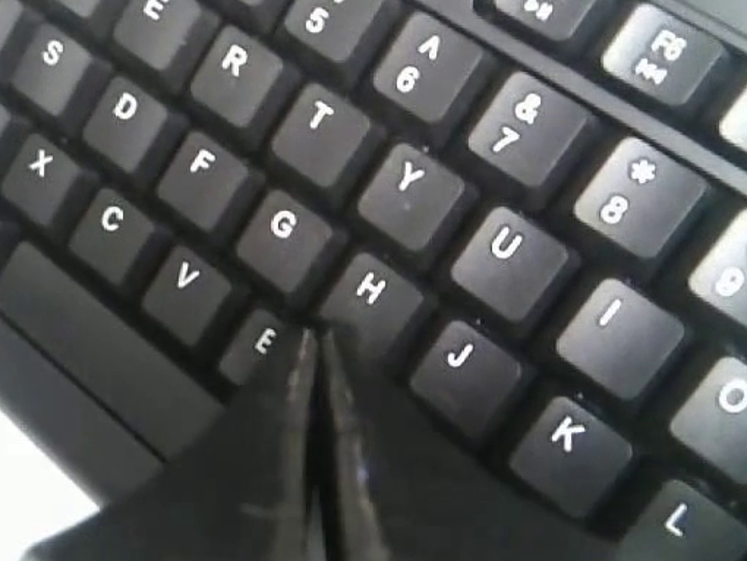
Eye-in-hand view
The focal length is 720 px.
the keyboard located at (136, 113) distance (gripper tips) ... 6.5 cm
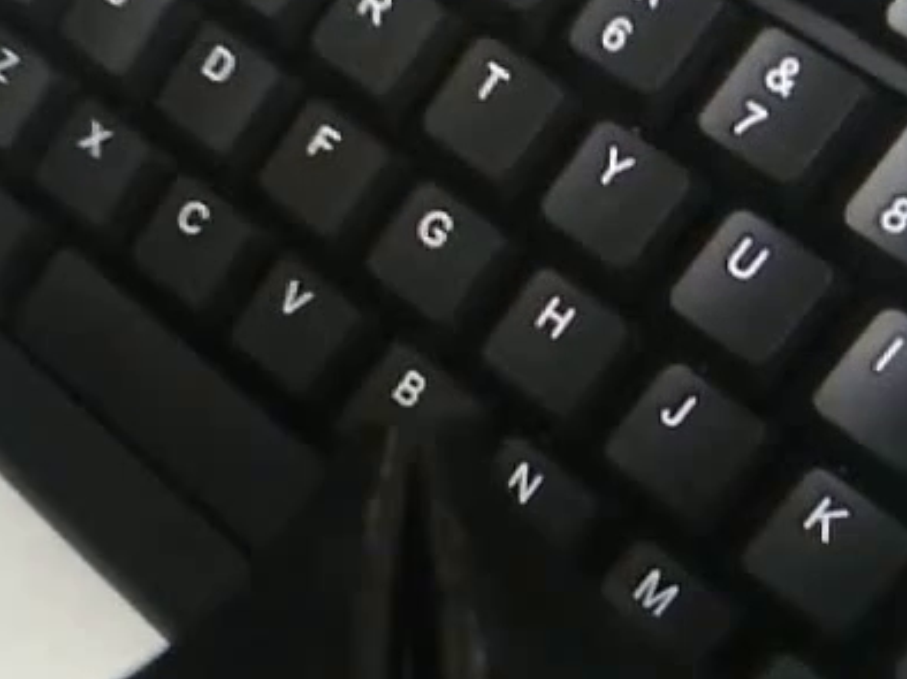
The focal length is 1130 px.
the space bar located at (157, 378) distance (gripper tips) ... 5.4 cm
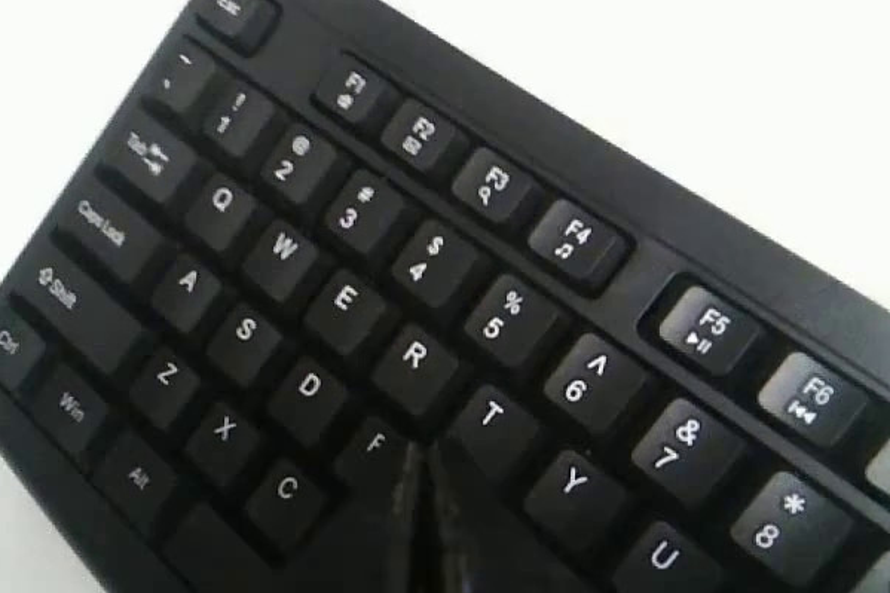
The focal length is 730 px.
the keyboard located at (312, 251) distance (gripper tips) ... 6.5 cm
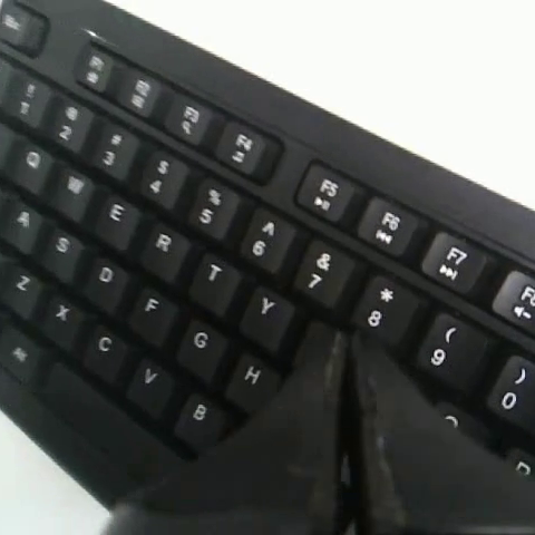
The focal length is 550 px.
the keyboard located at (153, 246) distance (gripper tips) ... 8.2 cm
